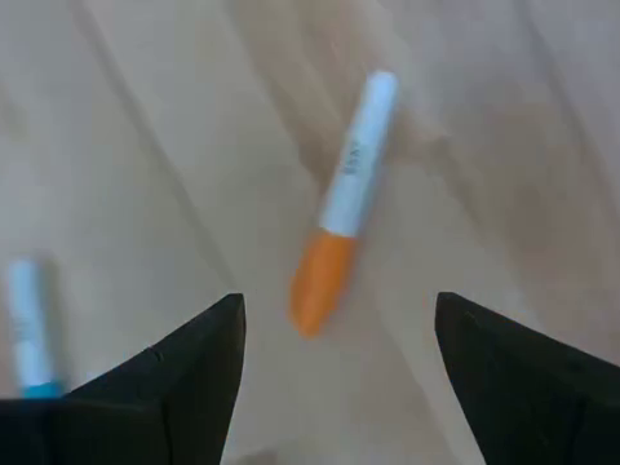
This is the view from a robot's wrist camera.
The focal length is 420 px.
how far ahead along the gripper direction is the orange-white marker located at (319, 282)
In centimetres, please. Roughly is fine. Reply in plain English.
Approx. 3cm.

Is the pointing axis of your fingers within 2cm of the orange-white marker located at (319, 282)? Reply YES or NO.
YES

